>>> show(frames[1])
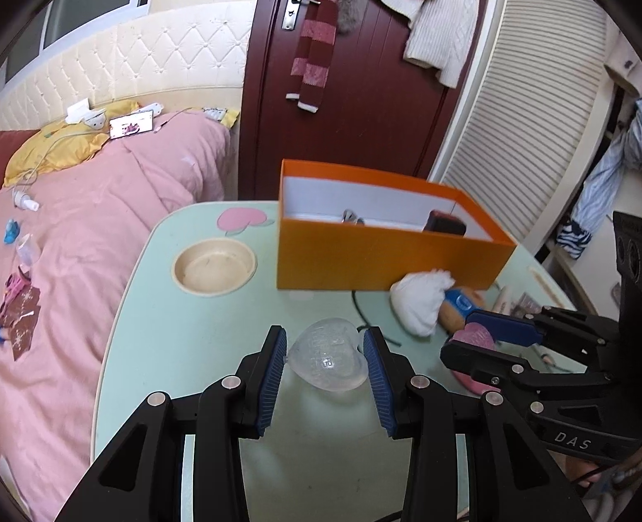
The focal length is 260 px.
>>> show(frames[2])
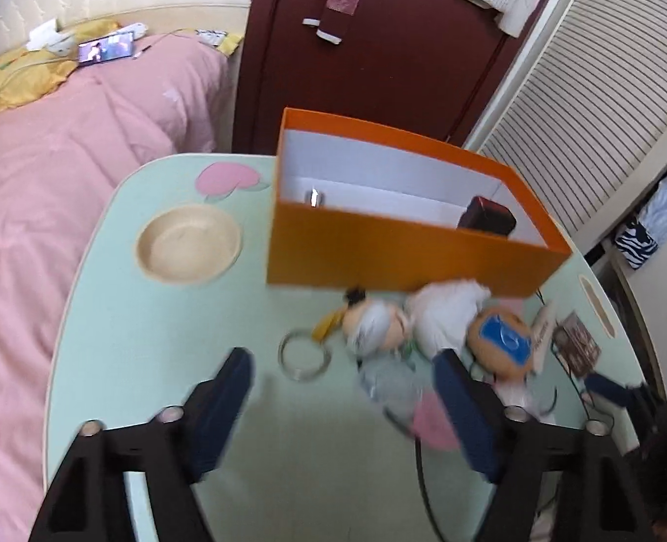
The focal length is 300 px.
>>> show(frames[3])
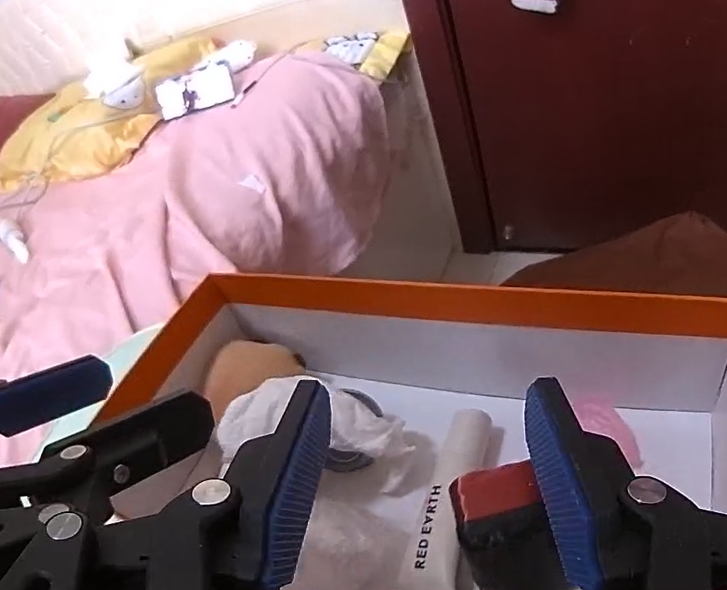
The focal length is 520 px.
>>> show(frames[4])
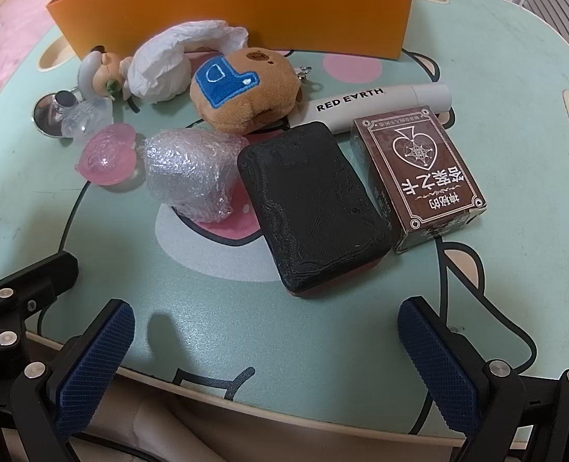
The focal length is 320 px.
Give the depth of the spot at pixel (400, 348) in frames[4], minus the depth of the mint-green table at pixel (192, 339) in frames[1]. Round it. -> -5 centimeters.
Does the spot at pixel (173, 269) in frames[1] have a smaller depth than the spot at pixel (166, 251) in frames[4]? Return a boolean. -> False
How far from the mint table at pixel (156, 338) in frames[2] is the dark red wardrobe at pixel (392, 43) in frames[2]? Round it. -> 91 centimeters.
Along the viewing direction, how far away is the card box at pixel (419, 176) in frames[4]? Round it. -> 11 centimeters.
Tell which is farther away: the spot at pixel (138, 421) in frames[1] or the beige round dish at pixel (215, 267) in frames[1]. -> The beige round dish at pixel (215, 267) in frames[1].
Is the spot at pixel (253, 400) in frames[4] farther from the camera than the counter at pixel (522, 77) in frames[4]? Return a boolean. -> False
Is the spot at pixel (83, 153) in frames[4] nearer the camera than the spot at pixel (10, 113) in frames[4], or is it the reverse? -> The spot at pixel (83, 153) in frames[4].
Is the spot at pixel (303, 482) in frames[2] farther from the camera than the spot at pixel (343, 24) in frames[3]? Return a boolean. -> False
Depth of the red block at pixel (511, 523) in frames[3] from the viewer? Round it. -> 12 centimeters.
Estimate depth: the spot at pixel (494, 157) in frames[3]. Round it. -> 90 centimeters.
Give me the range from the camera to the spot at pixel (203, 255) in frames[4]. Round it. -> 13 centimeters.
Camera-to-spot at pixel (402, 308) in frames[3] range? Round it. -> 21 centimeters.
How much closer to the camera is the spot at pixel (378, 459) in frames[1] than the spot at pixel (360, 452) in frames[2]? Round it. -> 2 centimeters.
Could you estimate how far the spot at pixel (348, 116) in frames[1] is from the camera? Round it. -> 82 centimeters.
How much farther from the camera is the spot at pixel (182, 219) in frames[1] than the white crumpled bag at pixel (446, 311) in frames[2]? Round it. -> 10 centimeters.
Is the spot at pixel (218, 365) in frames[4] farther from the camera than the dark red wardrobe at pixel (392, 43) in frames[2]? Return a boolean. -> False
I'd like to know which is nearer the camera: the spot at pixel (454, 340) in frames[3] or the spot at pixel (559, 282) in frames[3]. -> The spot at pixel (454, 340) in frames[3].
